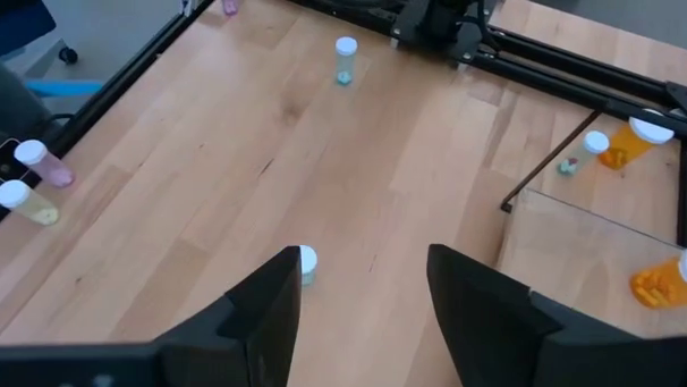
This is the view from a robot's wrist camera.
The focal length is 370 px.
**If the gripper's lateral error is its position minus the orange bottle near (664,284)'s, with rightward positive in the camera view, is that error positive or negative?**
negative

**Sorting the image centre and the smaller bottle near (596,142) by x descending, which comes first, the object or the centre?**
the object

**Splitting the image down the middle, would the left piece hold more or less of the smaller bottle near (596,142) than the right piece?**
less

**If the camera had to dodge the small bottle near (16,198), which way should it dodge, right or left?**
right

